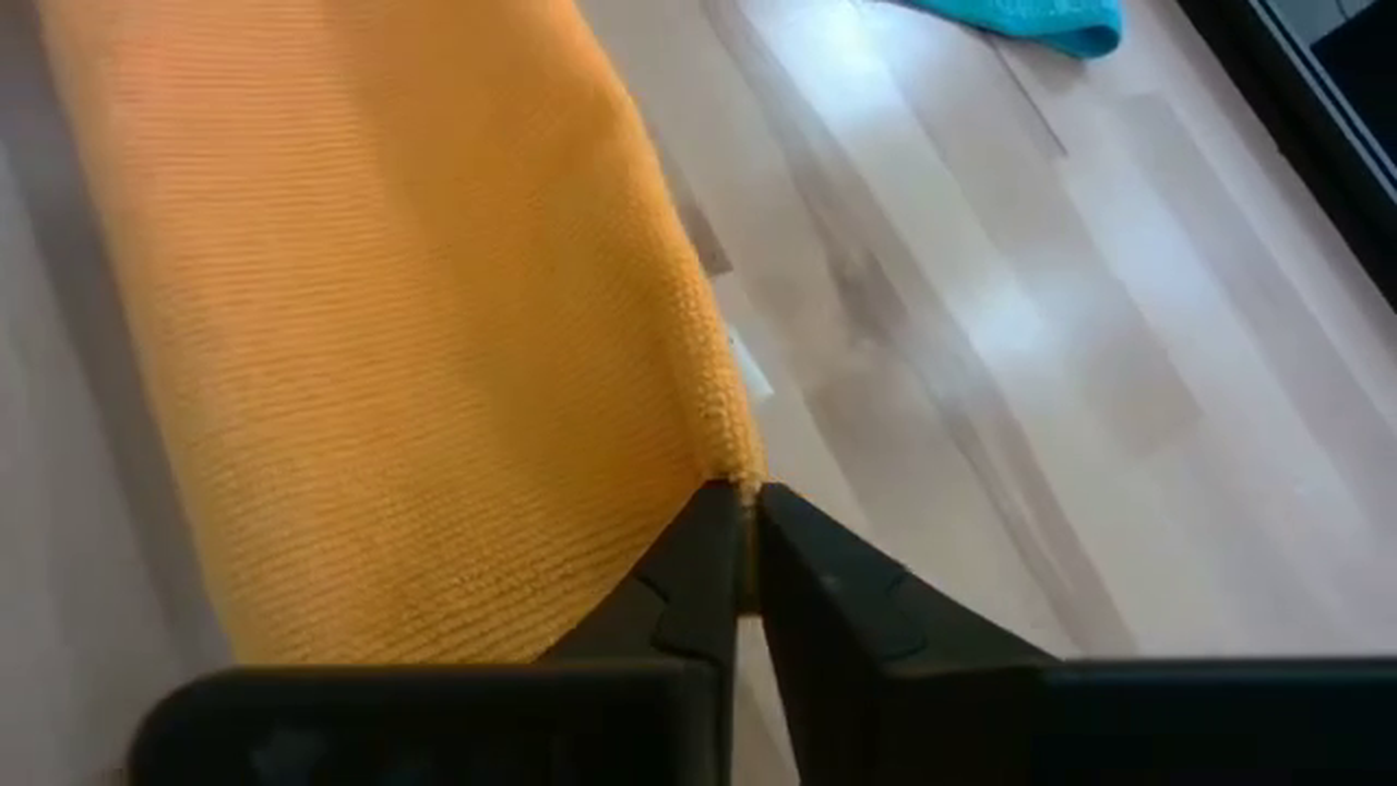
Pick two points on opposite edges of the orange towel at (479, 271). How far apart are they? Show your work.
True size ≈ 9.5 cm
Endpoints: (145, 371), (674, 213)
Apparent size = √((674 − 145)² + (371 − 213)²) = 552 px
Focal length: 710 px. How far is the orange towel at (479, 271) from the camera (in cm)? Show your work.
Depth = focal length × true size / apparent size = 710 × 9.5 / 552 = 12.2 cm
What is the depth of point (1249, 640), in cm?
19.4
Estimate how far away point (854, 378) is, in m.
0.178
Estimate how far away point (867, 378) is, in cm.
18.0
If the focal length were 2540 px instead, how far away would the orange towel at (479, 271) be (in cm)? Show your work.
Depth = focal length × true size / apparent size = 2540 × 9.5 / 552 = 43.7 cm
